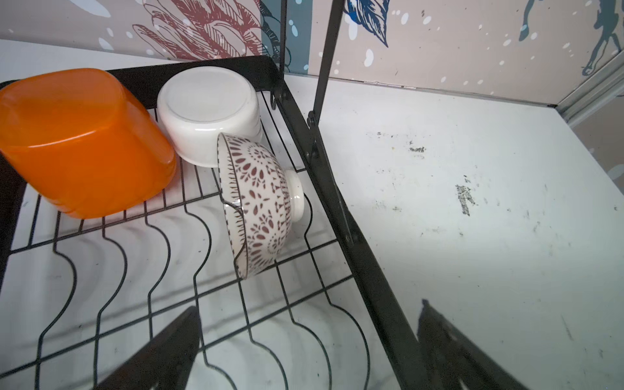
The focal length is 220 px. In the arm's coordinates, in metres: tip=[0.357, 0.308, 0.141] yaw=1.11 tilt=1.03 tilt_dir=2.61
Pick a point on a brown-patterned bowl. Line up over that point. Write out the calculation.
Brown-patterned bowl: at (259, 202)
Going straight down, the gripper lands at: (293, 328)
Gap right in the picture ~ -0.029 m
Gap up in the picture ~ 0.065 m
Picture right, in the arm's axes = (cos(yaw), sin(yaw)) = (cos(1.11), sin(1.11)) = (0.445, 0.896)
Picture up, in the arm's axes = (-sin(yaw), cos(yaw)) = (-0.896, 0.445)
Move = gap right * picture right + gap up * picture up = -0.029 * (0.445, 0.896) + 0.065 * (-0.896, 0.445) = (-0.071, 0.003) m
New position = tip + move = (0.357, 0.308) + (-0.071, 0.003) = (0.286, 0.311) m
Distance to move = sqrt((-0.071)**2 + 0.003**2) = 0.071 m
Lined up to begin with (within 0.02 m)? 0.071 >= 0.02, so no
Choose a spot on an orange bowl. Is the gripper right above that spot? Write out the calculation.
Orange bowl: at (84, 141)
Going straight down, the gripper lands at: (293, 328)
Gap right in the picture ~ -0.166 m
Gap up in the picture ~ 0.113 m
Picture right, in the arm's axes = (cos(yaw), sin(yaw)) = (cos(1.11), sin(1.11)) = (0.445, 0.896)
Picture up, in the arm's axes = (-sin(yaw), cos(yaw)) = (-0.896, 0.445)
Move = gap right * picture right + gap up * picture up = -0.166 * (0.445, 0.896) + 0.113 * (-0.896, 0.445) = (-0.175, -0.098) m
New position = tip + move = (0.357, 0.308) + (-0.175, -0.098) = (0.182, 0.210) m
Distance to move = sqrt((-0.175)**2 + (-0.098)**2) = 0.201 m
Lined up (within 0.02 m)? 0.201 >= 0.02, so no
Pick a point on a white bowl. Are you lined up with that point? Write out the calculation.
White bowl: at (209, 108)
Going straight down, the gripper lands at: (293, 328)
Gap right in the picture ~ -0.093 m
Gap up in the picture ~ 0.179 m
Picture right, in the arm's axes = (cos(yaw), sin(yaw)) = (cos(1.11), sin(1.11)) = (0.445, 0.896)
Picture up, in the arm's axes = (-sin(yaw), cos(yaw)) = (-0.896, 0.445)
Move = gap right * picture right + gap up * picture up = -0.093 * (0.445, 0.896) + 0.179 * (-0.896, 0.445) = (-0.202, -0.004) m
New position = tip + move = (0.357, 0.308) + (-0.202, -0.004) = (0.155, 0.304) m
Distance to move = sqrt((-0.202)**2 + (-0.004)**2) = 0.202 m
Lined up (within 0.02 m)? 0.202 >= 0.02, so no
